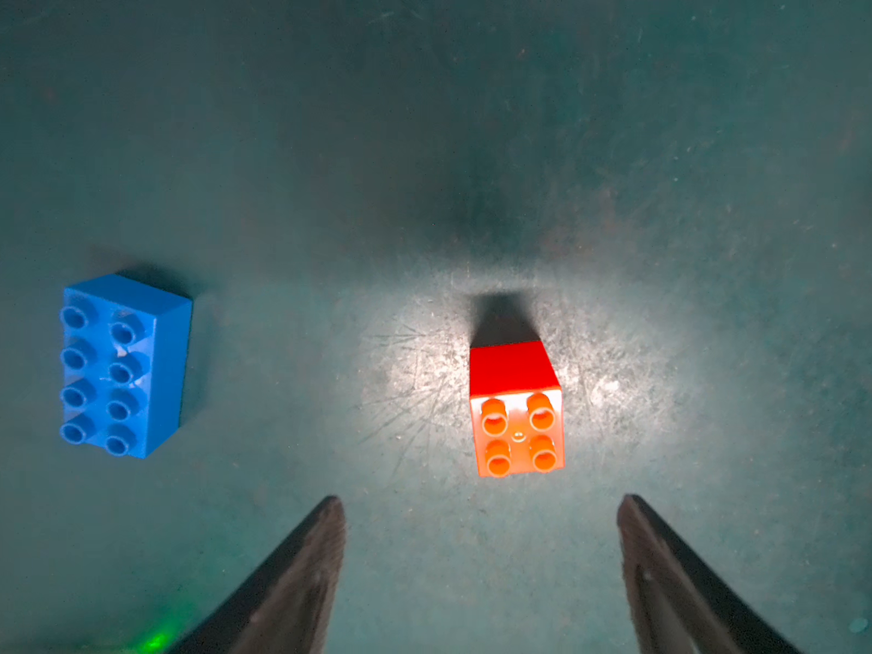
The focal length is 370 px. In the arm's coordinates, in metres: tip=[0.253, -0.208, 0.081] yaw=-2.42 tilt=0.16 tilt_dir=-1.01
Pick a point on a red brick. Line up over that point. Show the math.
Red brick: at (514, 416)
Going straight down, the gripper lands at: (479, 443)
Gap right in the image ≈ 0.012 m
Gap up in the image ≈ 0.009 m
Image right, in the arm's axes = (cos(yaw), sin(yaw)) = (cos(-2.42), sin(-2.42)) = (-0.751, -0.661)
Image up, in the arm's axes = (-sin(yaw), cos(yaw)) = (0.661, -0.751)
Move = gap right × image right + gap up × image up = 0.012 × (-0.751, -0.661) + 0.009 × (0.661, -0.751) = (-0.003, -0.015) m
Target = tip + move = (0.253, -0.208) + (-0.003, -0.015) = (0.250, -0.223) m
Length of the move = √((-0.003)² + (-0.015)²) = 0.015 m
Lined up before the move (within 0.02 m)? 0.015 < 0.02, so yes
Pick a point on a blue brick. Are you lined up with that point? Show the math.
Blue brick: at (122, 368)
Going straight down, the gripper lands at: (479, 443)
Gap right in the image ≈ -0.137 m
Gap up in the image ≈ 0.018 m
Image right, in the arm's axes = (cos(yaw), sin(yaw)) = (cos(-2.42), sin(-2.42)) = (-0.751, -0.661)
Image up, in the arm's axes = (-sin(yaw), cos(yaw)) = (0.661, -0.751)
Move = gap right × image right + gap up × image up = -0.137 × (-0.751, -0.661) + 0.018 × (0.661, -0.751) = (0.115, 0.077) m
Target = tip + move = (0.253, -0.208) + (0.115, 0.077) = (0.368, -0.131) m
Length of the move = √(0.115² + 0.077²) = 0.138 m
Lined up (within 0.02 m)? 0.138 ≥ 0.02, so no
